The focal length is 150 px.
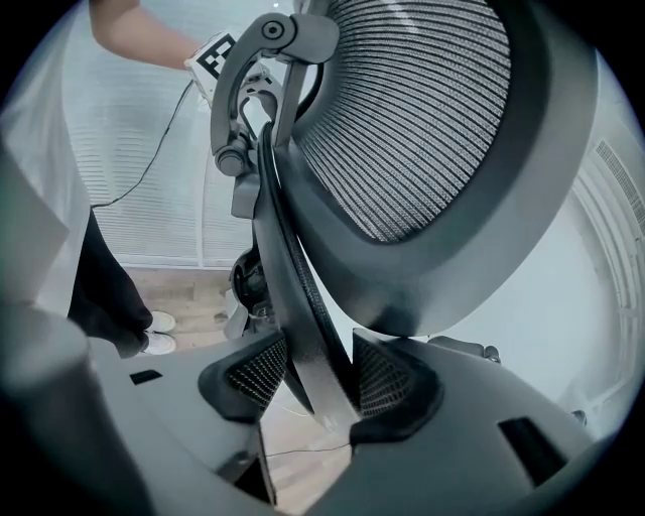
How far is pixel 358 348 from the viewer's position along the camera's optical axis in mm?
92

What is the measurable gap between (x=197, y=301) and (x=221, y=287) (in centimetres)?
18.3

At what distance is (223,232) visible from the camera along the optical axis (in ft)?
2.386

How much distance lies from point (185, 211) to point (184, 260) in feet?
1.163

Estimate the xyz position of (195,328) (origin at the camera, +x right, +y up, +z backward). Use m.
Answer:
(-0.757, -0.430, -0.691)

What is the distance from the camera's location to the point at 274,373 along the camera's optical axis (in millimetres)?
89

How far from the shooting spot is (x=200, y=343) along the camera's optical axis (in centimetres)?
66.7

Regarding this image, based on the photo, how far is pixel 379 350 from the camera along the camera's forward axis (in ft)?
0.246

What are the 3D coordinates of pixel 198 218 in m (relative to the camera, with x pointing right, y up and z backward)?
(-0.588, 0.175, -0.587)

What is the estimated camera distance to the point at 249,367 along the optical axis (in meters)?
0.066

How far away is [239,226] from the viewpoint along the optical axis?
2.472 feet

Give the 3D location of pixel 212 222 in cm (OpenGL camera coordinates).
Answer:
(-54.8, 16.4, -64.6)

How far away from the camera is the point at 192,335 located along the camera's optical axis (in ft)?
2.180

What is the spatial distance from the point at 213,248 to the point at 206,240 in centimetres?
7.7

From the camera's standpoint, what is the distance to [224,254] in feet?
2.772
